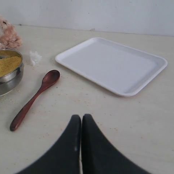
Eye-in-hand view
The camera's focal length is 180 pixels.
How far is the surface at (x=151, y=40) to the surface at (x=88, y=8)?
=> 24.5 centimetres
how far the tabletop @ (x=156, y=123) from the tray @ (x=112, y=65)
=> 20.3 centimetres
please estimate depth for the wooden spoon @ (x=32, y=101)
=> 37.3 centimetres
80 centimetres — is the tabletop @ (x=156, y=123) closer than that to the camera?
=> yes
